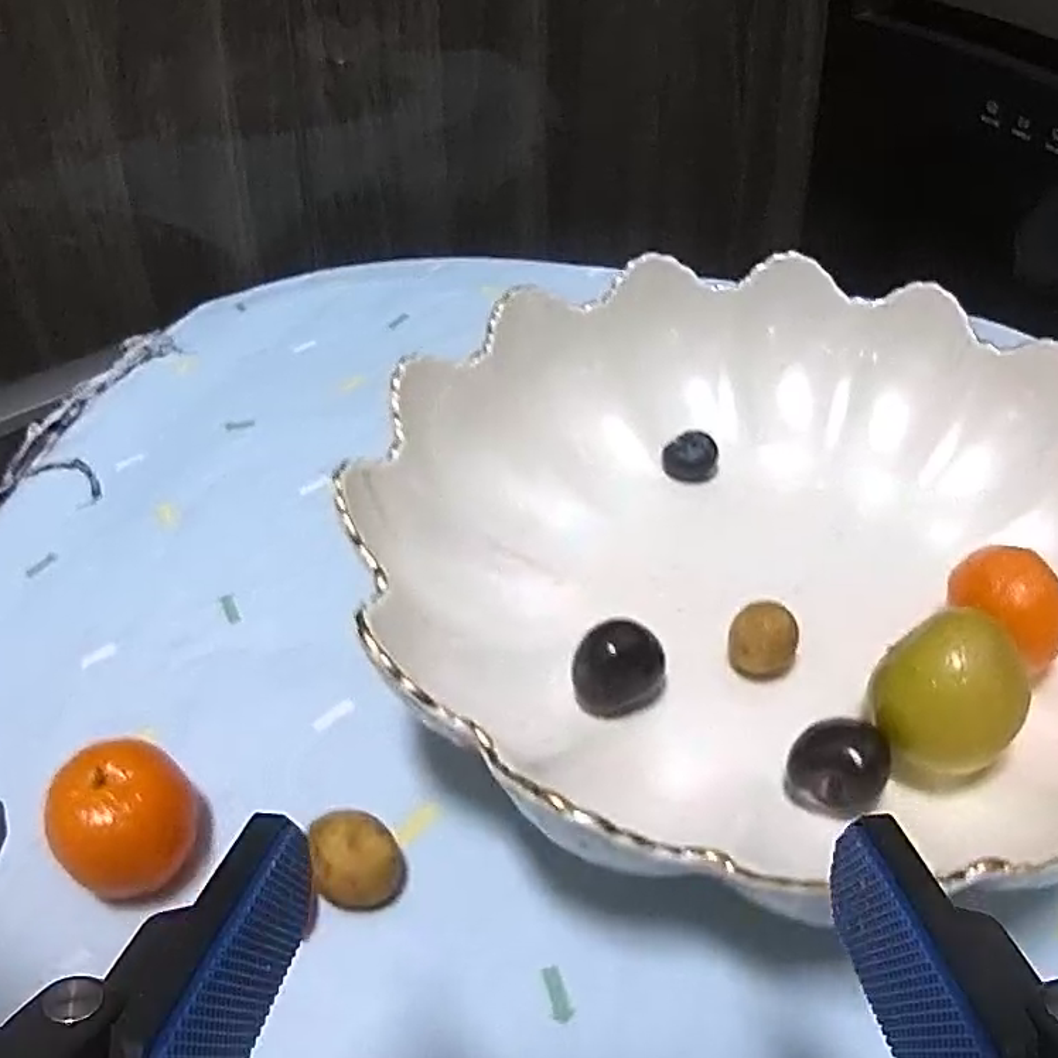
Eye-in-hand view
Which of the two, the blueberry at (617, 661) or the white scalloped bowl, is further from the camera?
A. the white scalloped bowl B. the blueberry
A
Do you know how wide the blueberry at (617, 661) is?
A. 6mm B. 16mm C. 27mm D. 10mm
C
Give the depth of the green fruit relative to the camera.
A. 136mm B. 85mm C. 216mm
C
